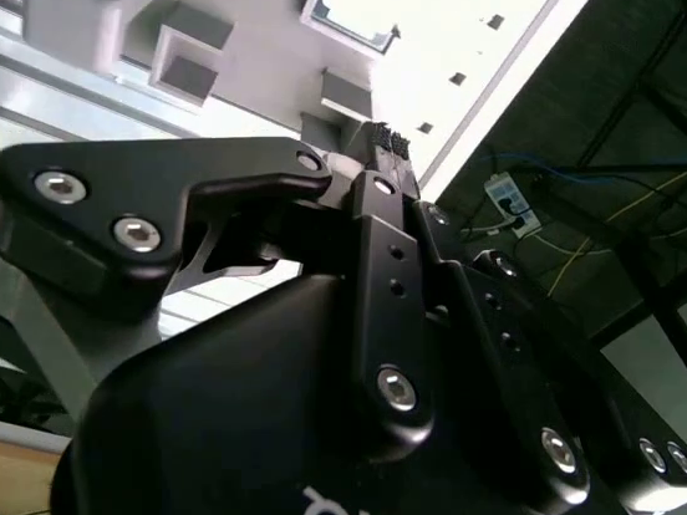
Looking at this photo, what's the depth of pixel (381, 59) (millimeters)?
Depth: 302 millimeters.
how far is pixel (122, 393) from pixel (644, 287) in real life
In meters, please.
approx 1.474 meters
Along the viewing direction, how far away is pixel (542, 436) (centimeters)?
Depth: 7.8 centimeters.
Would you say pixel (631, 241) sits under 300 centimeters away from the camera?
yes
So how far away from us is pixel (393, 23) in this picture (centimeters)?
Depth: 27.8 centimeters.
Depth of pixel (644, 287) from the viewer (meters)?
Maybe 1.288 meters.
